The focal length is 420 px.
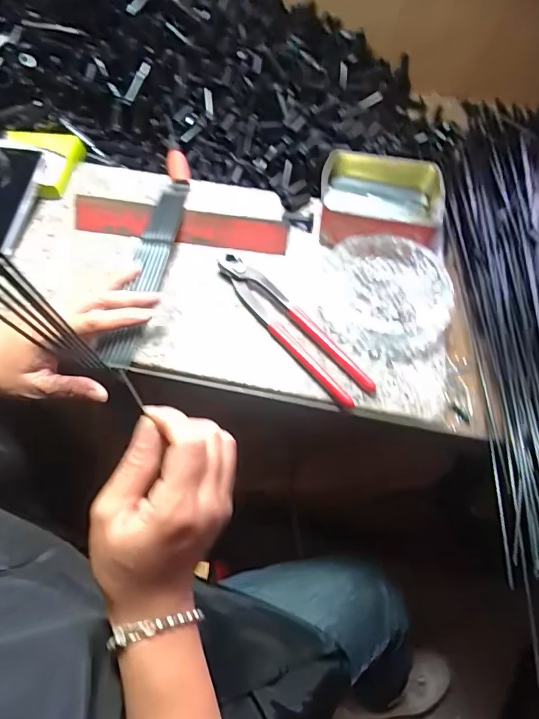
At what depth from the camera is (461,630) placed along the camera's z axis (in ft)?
3.259

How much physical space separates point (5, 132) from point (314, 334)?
1.497ft

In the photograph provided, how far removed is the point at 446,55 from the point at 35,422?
856 millimetres

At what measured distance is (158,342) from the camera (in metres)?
0.390

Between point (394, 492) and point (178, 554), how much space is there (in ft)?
2.596

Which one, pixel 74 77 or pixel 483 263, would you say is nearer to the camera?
pixel 483 263

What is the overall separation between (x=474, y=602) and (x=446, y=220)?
93.9 cm

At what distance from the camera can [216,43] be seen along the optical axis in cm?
55.1

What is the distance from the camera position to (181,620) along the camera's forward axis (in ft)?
0.796

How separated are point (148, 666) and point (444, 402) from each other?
0.293 meters

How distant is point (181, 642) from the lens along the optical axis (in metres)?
0.240

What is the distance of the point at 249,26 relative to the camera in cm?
57.5

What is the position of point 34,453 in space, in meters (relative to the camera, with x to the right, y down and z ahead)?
(-0.275, 0.110, 0.497)

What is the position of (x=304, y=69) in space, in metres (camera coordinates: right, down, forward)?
(0.044, -0.367, 0.537)

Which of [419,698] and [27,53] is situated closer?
[27,53]

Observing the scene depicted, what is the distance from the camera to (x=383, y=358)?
384 mm

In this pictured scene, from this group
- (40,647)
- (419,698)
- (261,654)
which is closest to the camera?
(40,647)

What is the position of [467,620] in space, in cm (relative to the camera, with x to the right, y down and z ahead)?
(46.2, 61.2, 99.4)

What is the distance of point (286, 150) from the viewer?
51.1 centimetres

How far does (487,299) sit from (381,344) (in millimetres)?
128

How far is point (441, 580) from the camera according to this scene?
1.033 m

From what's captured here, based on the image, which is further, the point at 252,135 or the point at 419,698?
the point at 419,698

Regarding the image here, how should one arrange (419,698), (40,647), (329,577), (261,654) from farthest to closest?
(419,698) → (329,577) → (261,654) → (40,647)
